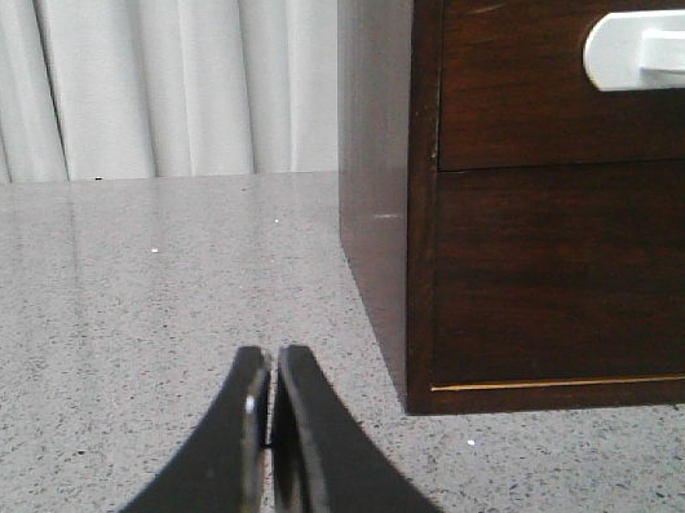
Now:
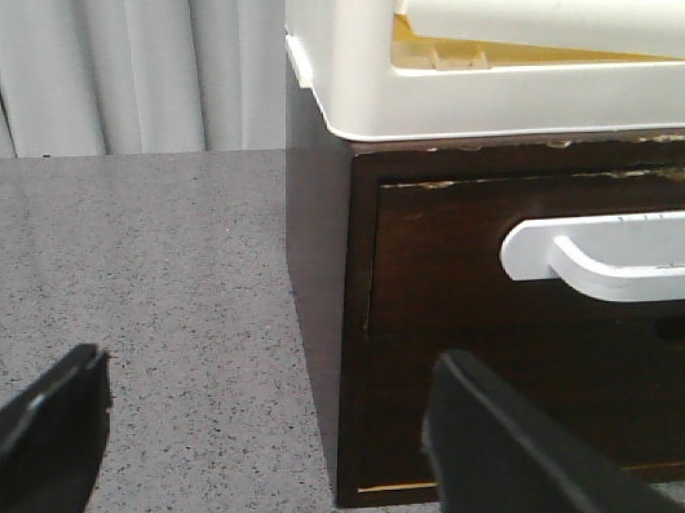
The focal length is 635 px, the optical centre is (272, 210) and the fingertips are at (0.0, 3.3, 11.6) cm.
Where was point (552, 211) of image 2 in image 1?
[639, 3]
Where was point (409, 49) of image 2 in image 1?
out of view
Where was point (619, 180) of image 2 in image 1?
out of view
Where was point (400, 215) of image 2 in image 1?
[468, 7]
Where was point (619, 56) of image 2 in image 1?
out of view
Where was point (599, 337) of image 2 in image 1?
out of view
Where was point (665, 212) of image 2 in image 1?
out of view
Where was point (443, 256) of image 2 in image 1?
[520, 62]
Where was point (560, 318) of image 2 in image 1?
[661, 150]
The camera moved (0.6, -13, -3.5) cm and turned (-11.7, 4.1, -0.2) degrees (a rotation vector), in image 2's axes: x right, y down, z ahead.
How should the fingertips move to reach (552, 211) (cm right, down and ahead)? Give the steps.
Same point in image 1: (639, 3)
Lens distortion: small
With the camera's turn undone = (639, 3) rotated by (11.7, -4.1, 0.2) degrees = (612, -140)
Shift in y = -140 − 211 = -351 px
Pixels from centre = -140 − 210 = -350 px
Depth = (focal length × move down − pixels from centre × move ahead) / shift = (635 × (-13) − (-350) × (-3.5)) / (-351) = (-8255 − 1225) / (-351) = -9480 / (-351) = 27.0 cm
Right of the camera = (x − centre x) × depth / focal length = (552 − 272) × 27.0 / 635 = 11.9 cm
Down from the camera = (y − centre y) × depth / focal length = (211 − 210) × 27.0 / 635 = 0.0 cm
Offset = (right, down, depth) − fingertips = (11.9, 0.0, 27.0) − (0.0, 3.3, 11.6) = (11.9, -3.3, 15.4) cm
Between the fingers? no
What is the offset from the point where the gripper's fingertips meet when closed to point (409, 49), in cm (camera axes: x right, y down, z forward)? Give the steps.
Same point in image 1: out of view, so can't triangulate
Estimated depth ≈ 25.6 cm
Right of the camera = (x − centre x) × depth / focal length = (409 − 272) × 25.6 / 635 = 5.5 cm
Down from the camera = (y − centre y) × depth / focal length = (49 − 210) × 25.6 / 635 = -6.5 cm
Offset = (right, down, depth) − fingertips = (5.5, -6.5, 25.6) − (0.0, 3.3, 11.6) = (5.5, -9.8, 14.0) cm
Between the fingers? no
